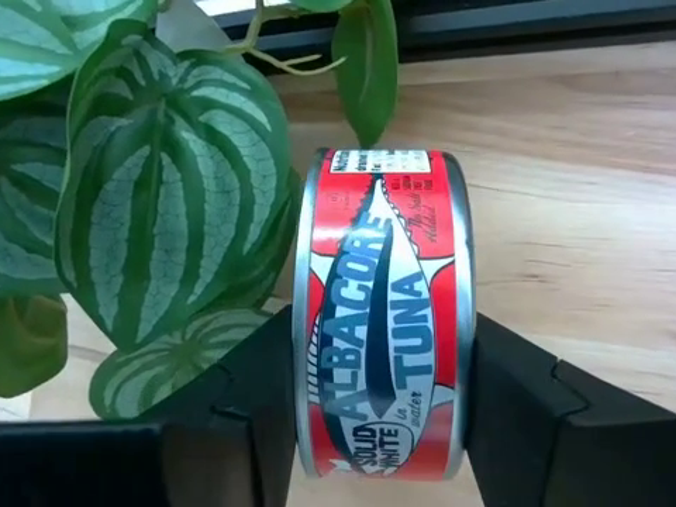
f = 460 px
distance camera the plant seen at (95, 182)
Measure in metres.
0.099 m
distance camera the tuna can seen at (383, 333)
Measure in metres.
0.085 m
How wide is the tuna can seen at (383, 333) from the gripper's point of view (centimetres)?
3.4 cm
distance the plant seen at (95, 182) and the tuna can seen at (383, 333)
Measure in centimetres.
7.0 cm
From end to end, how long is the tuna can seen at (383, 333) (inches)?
2.8 in
